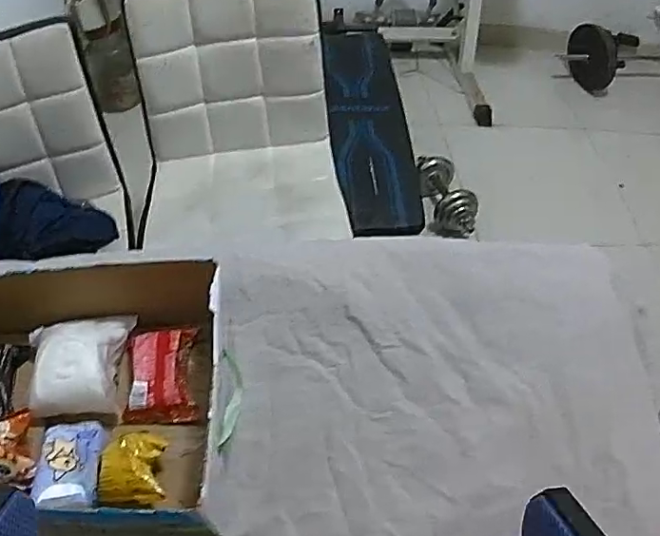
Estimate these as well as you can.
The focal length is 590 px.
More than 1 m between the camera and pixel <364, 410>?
No
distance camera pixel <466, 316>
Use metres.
0.666 m
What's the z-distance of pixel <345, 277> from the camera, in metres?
0.694 m
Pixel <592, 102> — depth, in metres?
2.256 m
